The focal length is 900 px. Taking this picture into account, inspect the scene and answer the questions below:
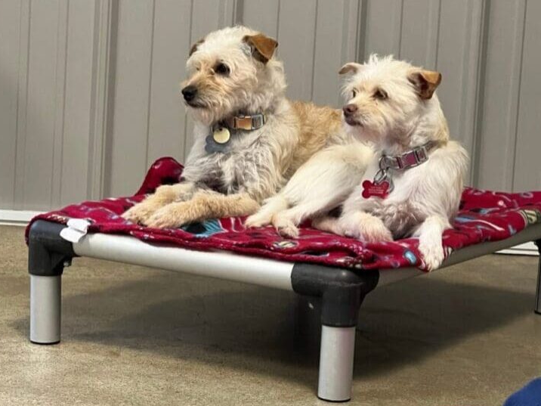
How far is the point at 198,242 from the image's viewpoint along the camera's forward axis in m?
2.49

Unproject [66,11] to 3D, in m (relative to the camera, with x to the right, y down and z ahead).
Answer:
(-1.07, -1.00, 4.72)

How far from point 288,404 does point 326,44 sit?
2676 mm

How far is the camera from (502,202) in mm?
3443

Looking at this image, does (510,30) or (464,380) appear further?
(510,30)

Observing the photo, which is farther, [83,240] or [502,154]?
[502,154]

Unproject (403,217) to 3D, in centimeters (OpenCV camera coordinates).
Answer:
(40, 4, 269)

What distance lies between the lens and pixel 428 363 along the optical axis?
2745 mm

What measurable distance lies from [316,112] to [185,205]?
2.56 ft

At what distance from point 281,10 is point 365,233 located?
7.72ft

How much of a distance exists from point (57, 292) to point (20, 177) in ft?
7.56

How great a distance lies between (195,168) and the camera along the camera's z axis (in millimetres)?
3117

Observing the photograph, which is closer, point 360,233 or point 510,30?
point 360,233

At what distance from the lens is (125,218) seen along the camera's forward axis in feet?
9.03

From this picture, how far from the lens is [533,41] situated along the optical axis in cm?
459

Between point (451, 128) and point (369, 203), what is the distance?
2060 millimetres

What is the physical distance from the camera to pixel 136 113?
4764mm

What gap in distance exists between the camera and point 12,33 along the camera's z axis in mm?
4763

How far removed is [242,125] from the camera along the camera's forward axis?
10.0 ft

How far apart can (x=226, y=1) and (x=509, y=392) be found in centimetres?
277

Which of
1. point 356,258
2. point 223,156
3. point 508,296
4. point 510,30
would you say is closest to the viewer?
point 356,258

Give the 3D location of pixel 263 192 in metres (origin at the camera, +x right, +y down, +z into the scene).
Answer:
(-0.02, -0.04, 3.00)

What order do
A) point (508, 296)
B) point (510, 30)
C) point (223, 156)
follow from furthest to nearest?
1. point (510, 30)
2. point (508, 296)
3. point (223, 156)
